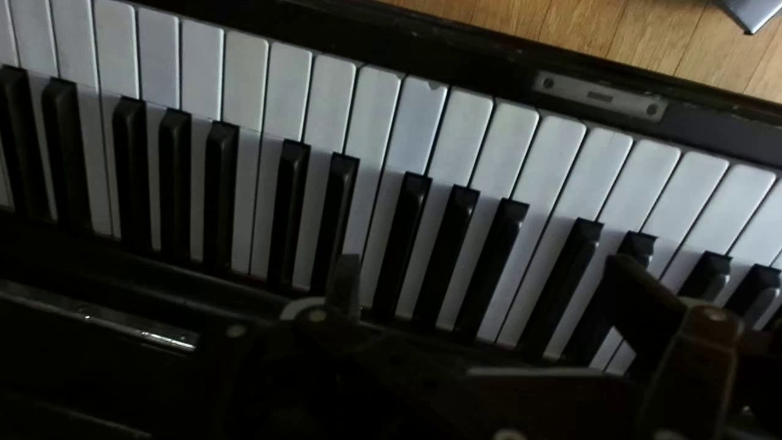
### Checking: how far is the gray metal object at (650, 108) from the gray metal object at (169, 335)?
It comes to 28.5cm.

